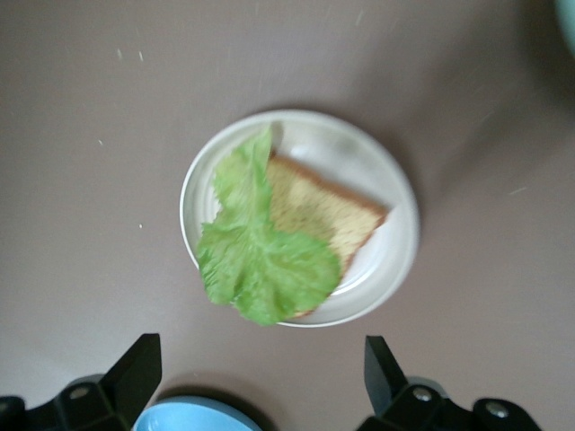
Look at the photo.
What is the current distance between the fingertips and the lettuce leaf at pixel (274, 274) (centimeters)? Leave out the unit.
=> 13.2
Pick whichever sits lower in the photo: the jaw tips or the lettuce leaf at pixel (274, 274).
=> the jaw tips
